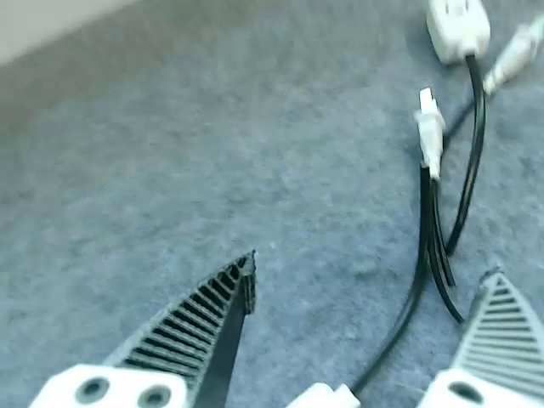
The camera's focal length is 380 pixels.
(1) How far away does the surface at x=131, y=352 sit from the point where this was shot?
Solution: 8.3 centimeters.
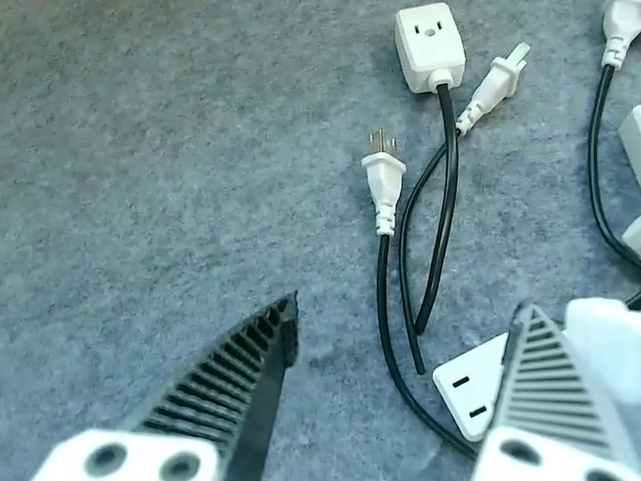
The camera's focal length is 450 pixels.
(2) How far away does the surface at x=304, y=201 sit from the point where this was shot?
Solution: 23.0 centimeters.
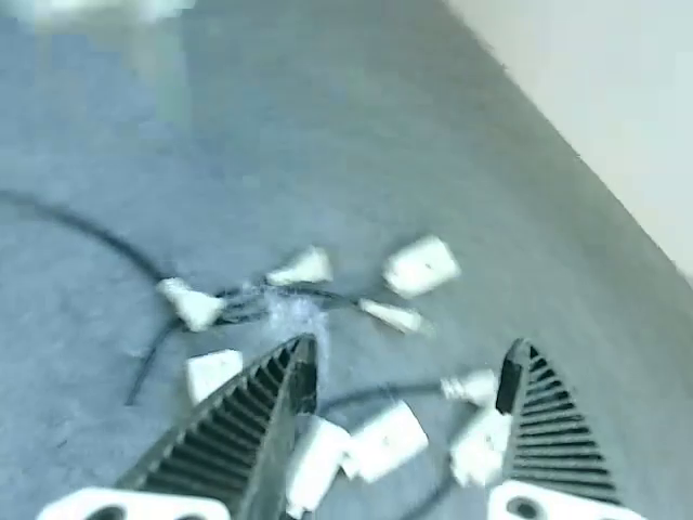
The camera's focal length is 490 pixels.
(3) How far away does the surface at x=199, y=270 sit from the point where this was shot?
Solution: 33.3 centimeters.
